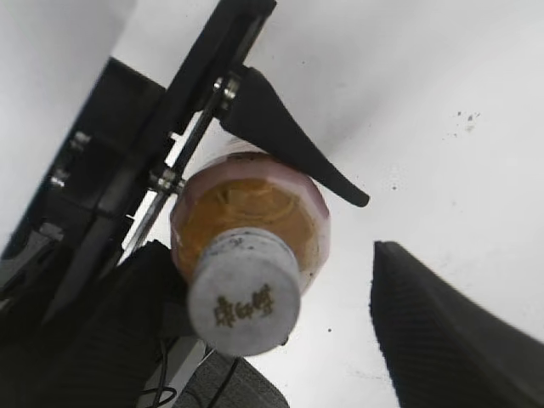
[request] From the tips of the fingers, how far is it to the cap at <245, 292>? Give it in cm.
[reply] About 2.1 cm straight-line.
